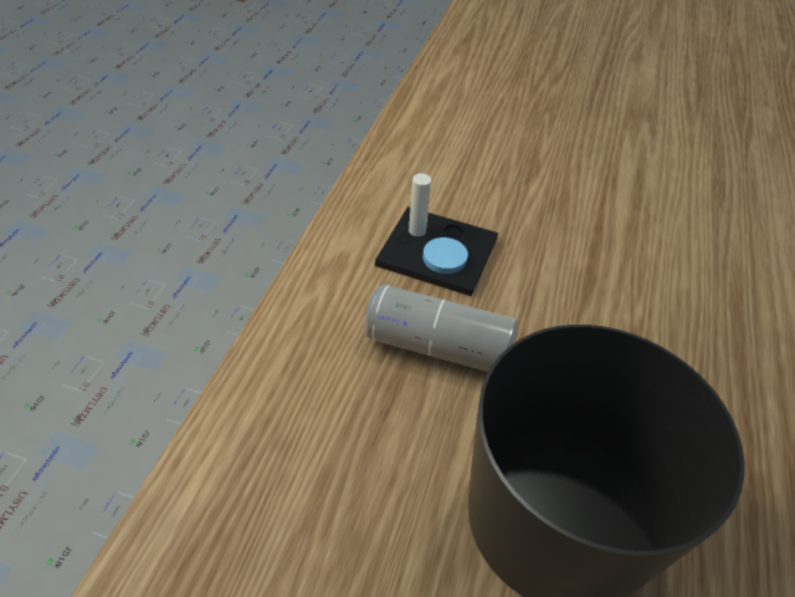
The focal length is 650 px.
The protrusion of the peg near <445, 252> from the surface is 0.8 cm.
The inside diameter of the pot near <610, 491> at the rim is 16.0 cm.
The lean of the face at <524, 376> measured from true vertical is 4 deg.
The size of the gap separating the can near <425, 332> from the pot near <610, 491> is 5.0 cm.
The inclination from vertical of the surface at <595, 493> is 90 deg.
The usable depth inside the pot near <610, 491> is 12.7 cm.
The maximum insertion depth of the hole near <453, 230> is 0.5 cm.
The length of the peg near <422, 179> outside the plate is 7.0 cm.
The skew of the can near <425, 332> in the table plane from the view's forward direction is 75 deg.
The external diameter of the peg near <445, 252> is 4.6 cm.
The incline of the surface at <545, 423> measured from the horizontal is 86 deg.
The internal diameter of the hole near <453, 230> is 2.1 cm.
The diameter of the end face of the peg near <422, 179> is 1.9 cm.
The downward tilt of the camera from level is 48 deg.
